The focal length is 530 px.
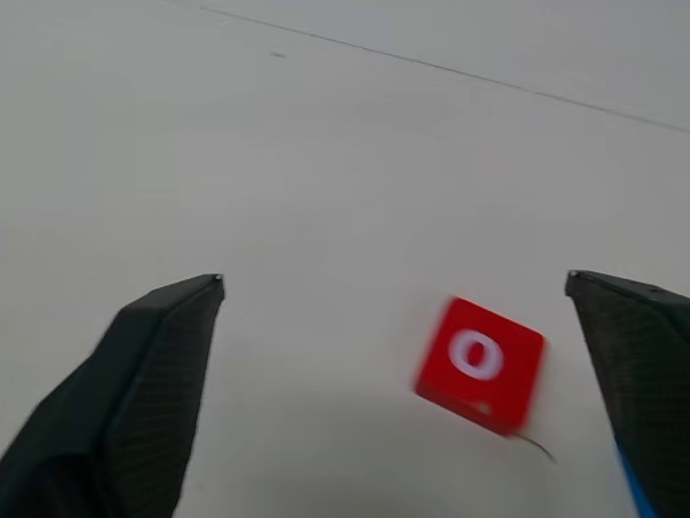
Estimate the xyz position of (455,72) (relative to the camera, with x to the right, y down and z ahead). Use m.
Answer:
(0.058, -0.097, 0.272)

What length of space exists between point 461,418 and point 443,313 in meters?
0.03

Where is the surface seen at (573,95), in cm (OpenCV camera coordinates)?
(12.0, -8.6, 27.3)

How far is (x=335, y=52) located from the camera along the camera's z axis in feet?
0.89

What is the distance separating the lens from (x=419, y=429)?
0.509 feet

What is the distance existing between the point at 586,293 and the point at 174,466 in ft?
0.26

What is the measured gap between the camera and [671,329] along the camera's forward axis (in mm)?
73

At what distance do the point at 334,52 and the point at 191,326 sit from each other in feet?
0.73

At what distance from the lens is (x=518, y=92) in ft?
0.88

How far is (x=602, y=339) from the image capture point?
0.09 metres

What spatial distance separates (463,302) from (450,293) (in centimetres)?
1.8

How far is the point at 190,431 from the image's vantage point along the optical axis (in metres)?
0.09

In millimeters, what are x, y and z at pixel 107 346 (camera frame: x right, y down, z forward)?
(-31, 11, 69)

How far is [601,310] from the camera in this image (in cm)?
9.3

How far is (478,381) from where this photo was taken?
15.1 centimetres

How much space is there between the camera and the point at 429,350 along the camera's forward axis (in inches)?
6.18
